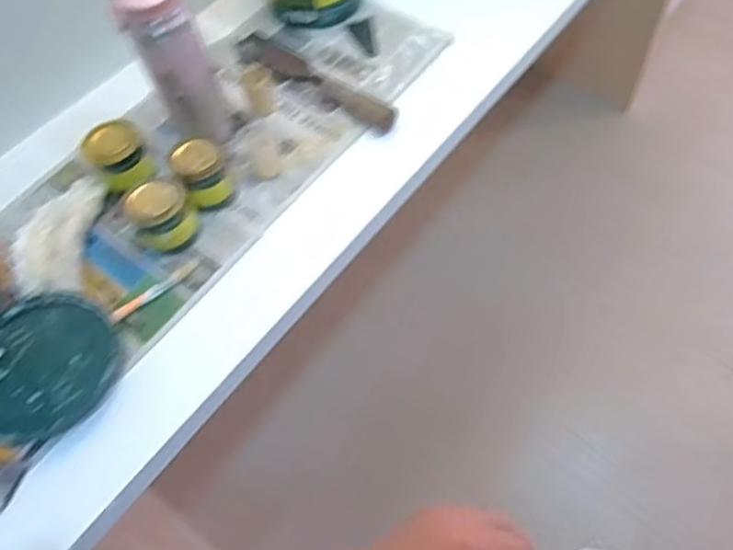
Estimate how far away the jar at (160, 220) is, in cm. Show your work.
Edges: (144, 183), (179, 250)
Physical size: about 9.5 cm
Size in pixels = sqrt((179 - 144)^2 + (250 - 183)^2) = 76 px
Focal length: about 640 px
Depth = focal length * physical size / size in pixels = 640 * 9.5 / 76 = 80.0 cm
